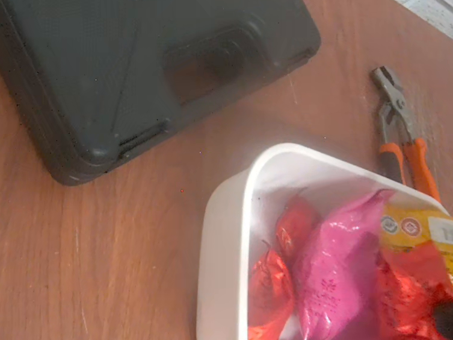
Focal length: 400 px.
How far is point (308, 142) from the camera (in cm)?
38.4
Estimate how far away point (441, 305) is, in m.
0.27
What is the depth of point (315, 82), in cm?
41.7
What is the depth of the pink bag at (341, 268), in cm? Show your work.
Real size ≈ 5.5 cm
Edges: (296, 259), (374, 275)
Apparent size = √((374 - 296)² + (275 - 259)²) = 80 px
Distance from the camera = focal length · real size / apparent size = 400 · 5.5 / 80 = 27.5 cm
